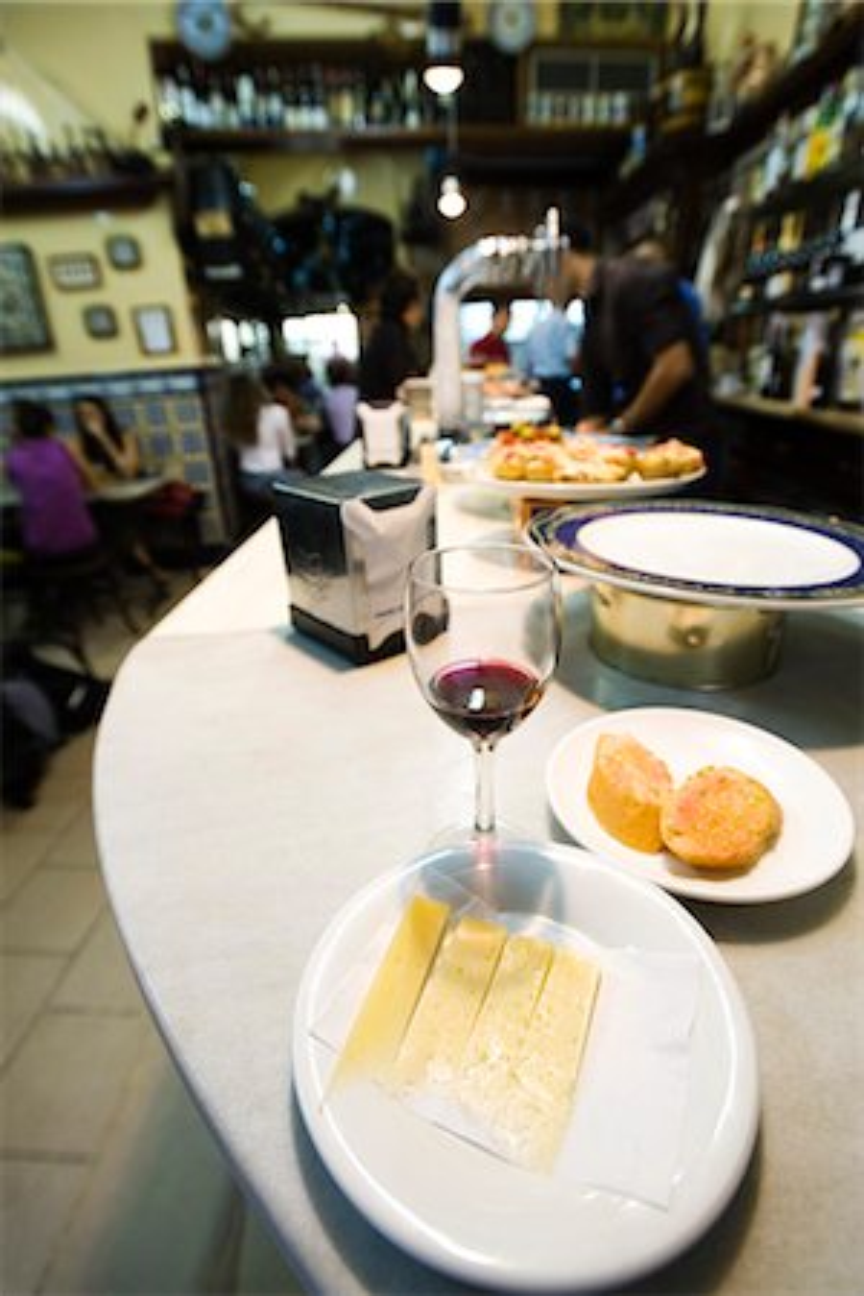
What would you say the width of the cheese slice @ (548, 1064) is? Reply in plain English.
Roughly 22 mm.
How wide do my fingers need to spread to hold the wine glass @ (482, 646)? Reply in plain English.
I'd put it at 84 mm.
How much is the width of the platter of food @ (554, 1041)? Reply in plain English.
roughly 180 mm
How far into the scene is the white napkin @ (609, 1072), counting from the camera? Reply in plain English.
Somewhere near 289 mm.
